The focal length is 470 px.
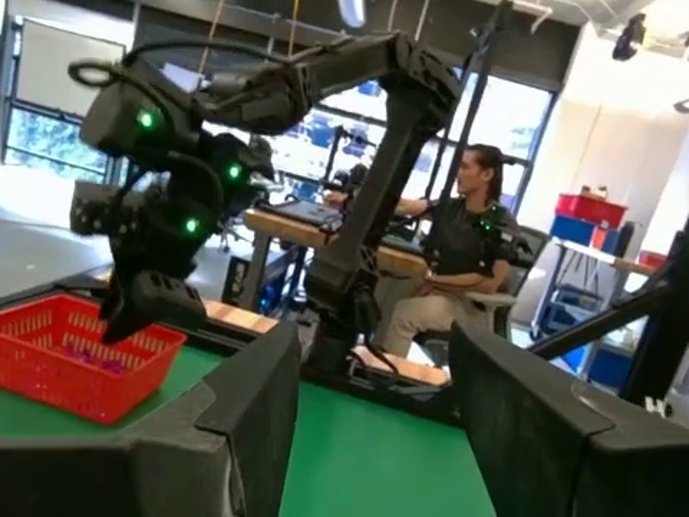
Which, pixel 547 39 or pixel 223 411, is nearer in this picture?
pixel 223 411

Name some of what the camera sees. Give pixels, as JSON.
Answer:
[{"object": "person", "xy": [464, 236]}]

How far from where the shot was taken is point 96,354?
0.476 m

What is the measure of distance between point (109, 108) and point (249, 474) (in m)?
0.332

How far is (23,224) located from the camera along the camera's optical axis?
3340 millimetres

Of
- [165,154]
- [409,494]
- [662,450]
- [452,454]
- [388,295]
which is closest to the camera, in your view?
[662,450]

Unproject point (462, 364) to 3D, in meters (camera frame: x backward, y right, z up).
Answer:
(-0.098, 0.025, -0.022)

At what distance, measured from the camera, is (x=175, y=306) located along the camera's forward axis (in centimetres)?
36.2

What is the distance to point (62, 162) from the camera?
411.0 centimetres

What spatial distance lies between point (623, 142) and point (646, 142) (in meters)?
0.156

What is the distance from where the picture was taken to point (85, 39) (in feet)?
13.337

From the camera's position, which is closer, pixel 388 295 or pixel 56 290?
pixel 56 290

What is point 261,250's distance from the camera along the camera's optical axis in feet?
6.200

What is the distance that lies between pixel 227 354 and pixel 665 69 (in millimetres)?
4383

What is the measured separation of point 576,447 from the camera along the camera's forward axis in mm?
60

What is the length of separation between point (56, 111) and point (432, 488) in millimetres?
4732

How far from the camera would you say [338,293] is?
55.0cm

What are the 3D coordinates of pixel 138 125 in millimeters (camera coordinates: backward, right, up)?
(-330, -149, 96)
